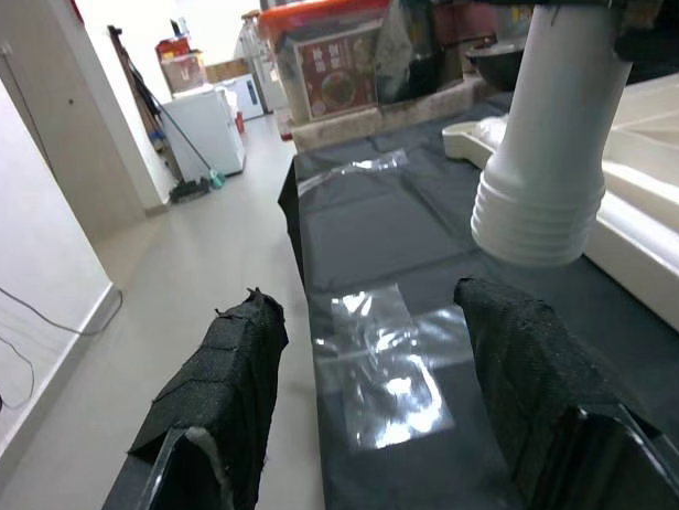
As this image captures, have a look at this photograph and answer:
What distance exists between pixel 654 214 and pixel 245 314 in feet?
1.13

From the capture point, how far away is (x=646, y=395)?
0.703 ft

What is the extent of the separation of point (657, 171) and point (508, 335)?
17.04 inches

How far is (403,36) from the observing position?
117.2 centimetres

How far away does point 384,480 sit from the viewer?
0.683 feet

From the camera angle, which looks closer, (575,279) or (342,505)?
(342,505)

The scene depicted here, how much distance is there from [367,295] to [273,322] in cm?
26.4

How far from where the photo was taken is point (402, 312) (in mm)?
326

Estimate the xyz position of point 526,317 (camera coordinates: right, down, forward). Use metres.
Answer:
(0.033, 0.011, 0.078)

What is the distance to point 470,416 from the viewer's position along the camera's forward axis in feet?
0.75

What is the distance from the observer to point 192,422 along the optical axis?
0.06m

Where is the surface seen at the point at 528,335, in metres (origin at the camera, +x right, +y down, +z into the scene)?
(0.032, 0.013, 0.073)

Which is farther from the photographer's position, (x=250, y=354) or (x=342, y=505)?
(x=342, y=505)

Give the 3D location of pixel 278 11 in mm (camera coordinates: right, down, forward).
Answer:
(-152, -607, 1111)

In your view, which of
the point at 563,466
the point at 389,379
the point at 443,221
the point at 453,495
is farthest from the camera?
the point at 443,221

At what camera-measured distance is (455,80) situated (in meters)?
1.26

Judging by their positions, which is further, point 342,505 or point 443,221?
point 443,221

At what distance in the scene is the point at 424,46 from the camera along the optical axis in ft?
3.98

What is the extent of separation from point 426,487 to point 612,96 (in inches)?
6.97

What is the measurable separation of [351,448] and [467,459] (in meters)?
0.06

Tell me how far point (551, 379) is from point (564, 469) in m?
0.01

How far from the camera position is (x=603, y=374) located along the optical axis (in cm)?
6.3

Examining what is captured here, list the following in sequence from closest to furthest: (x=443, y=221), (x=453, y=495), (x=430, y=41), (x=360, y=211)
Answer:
(x=453, y=495)
(x=443, y=221)
(x=360, y=211)
(x=430, y=41)
